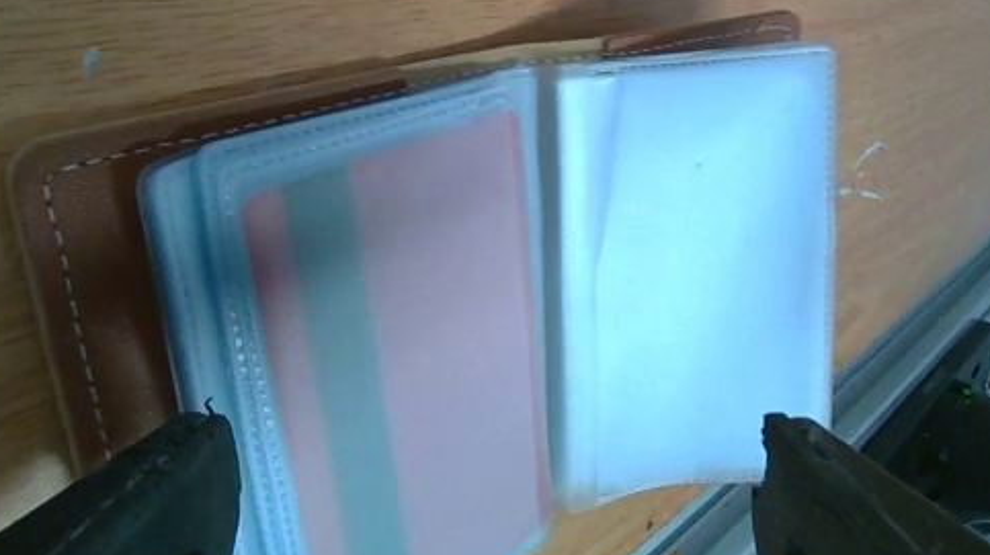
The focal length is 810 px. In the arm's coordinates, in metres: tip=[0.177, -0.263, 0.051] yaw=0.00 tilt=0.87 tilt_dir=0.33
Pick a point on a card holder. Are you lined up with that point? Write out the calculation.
Card holder: at (456, 306)
Going straight down, the gripper lands at: (334, 379)
Error right in the image ≈ 0.024 m
Error up in the image ≈ 0.005 m
Image right, in the arm's axes = (cos(yaw), sin(yaw)) = (cos(0.00), sin(0.00)) = (1.000, 0.000)
Image up, in the arm's axes = (-sin(yaw), cos(yaw)) = (0.000, 1.000)
Move = error right · image right + error up · image up = 0.024 · (1.000, 0.000) + 0.005 · (0.000, 1.000) = (0.024, 0.005) m
Target = tip + move = (0.177, -0.263) + (0.024, 0.005) = (0.201, -0.258) m
Length of the move = √(0.024² + 0.005²) = 0.025 m
Lined up (within 0.02 m)? 0.025 ≥ 0.02, so no
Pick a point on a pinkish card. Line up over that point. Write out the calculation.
Pinkish card: at (425, 347)
Going straight down, the gripper lands at: (334, 379)
Error right in the image ≈ 0.017 m
Error up in the image ≈ 0.000 m
Image right, in the arm's axes = (cos(yaw), sin(yaw)) = (cos(0.00), sin(0.00)) = (1.000, 0.000)
Image up, in the arm's axes = (-sin(yaw), cos(yaw)) = (0.000, 1.000)
Move = error right · image right + error up · image up = 0.017 · (1.000, 0.000) + 0.000 · (0.000, 1.000) = (0.017, 0.000) m
Target = tip + move = (0.177, -0.263) + (0.017, 0.000) = (0.194, -0.263) m
Length of the move = √(0.017² + 0.000²) = 0.017 m
Already lined up (within 0.02 m)? 0.017 < 0.02, so yes
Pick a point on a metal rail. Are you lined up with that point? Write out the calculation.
Metal rail: at (906, 347)
Going straight down, the gripper lands at: (334, 379)
Error right in the image ≈ 0.325 m
Error up in the image ≈ -0.099 m (as if seen from straight overhead; perspective puts the point's pixel above the landing spot)
Image right, in the arm's axes = (cos(yaw), sin(yaw)) = (cos(0.00), sin(0.00)) = (1.000, 0.000)
Image up, in the arm's axes = (-sin(yaw), cos(yaw)) = (0.000, 1.000)
Move = error right · image right + error up · image up = 0.325 · (1.000, 0.000) + (-0.099) · (0.000, 1.000) = (0.325, -0.099) m
Target = tip + move = (0.177, -0.263) + (0.325, -0.099) = (0.502, -0.362) m
Length of the move = √(0.325² + (-0.099)²) = 0.340 m
Lined up (within 0.02 m)? 0.340 ≥ 0.02, so no
